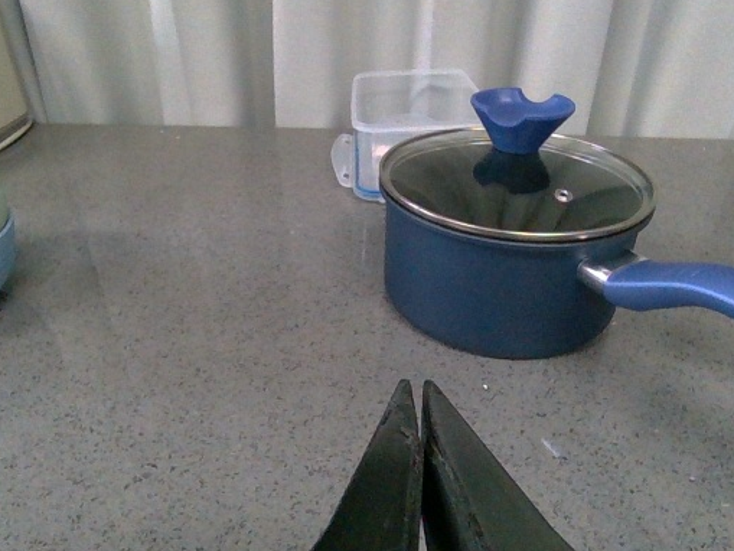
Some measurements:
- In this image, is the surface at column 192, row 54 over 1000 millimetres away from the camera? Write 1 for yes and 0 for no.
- 0
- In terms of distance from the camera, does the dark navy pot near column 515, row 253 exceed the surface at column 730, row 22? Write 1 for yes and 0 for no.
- 0
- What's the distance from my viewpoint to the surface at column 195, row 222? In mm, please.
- 489 millimetres
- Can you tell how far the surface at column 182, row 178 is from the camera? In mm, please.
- 573 millimetres
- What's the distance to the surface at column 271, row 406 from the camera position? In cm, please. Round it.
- 30 centimetres
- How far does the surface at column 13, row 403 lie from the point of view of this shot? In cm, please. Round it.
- 30 centimetres
